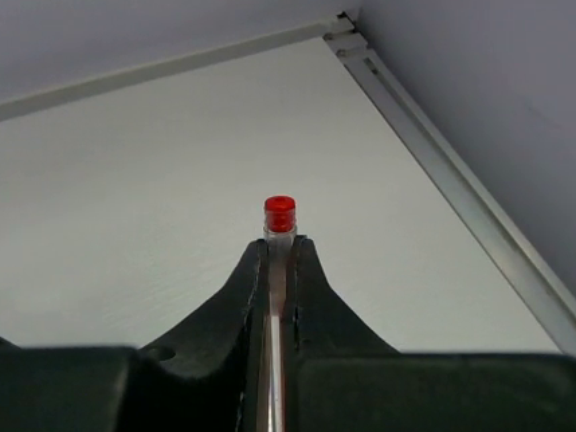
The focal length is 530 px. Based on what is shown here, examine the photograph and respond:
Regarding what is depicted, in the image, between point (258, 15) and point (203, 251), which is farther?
point (258, 15)

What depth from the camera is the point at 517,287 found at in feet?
1.366

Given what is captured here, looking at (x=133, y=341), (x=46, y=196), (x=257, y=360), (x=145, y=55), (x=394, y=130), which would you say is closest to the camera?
(x=257, y=360)

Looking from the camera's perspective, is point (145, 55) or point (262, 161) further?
point (145, 55)

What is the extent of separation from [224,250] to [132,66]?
24.4 cm

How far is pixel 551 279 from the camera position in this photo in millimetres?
425

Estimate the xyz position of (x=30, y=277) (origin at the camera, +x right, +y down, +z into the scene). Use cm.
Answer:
(-18.6, 4.4, 39.0)

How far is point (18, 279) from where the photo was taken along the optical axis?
388 mm

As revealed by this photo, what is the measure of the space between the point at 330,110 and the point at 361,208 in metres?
0.114

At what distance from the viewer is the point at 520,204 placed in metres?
0.460

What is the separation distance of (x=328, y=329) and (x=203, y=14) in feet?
1.652

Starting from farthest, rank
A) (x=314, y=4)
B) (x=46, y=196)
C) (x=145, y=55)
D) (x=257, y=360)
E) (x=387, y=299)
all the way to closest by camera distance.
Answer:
(x=314, y=4) > (x=145, y=55) > (x=46, y=196) > (x=387, y=299) > (x=257, y=360)

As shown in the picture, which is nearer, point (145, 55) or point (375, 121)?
point (375, 121)

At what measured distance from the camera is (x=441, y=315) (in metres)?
0.389

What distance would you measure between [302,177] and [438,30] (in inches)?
7.71

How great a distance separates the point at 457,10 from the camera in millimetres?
455

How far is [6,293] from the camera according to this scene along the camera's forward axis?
0.382 metres

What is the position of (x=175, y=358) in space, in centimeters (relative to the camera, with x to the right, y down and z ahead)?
(-1.5, 1.9, 7.4)

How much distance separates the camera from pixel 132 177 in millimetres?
444

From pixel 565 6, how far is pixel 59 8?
0.409 m

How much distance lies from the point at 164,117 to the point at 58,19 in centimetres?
12.6

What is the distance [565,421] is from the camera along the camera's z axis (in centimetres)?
3.1

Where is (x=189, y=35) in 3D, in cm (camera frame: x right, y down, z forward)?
(-10.1, -18.7, 54.1)
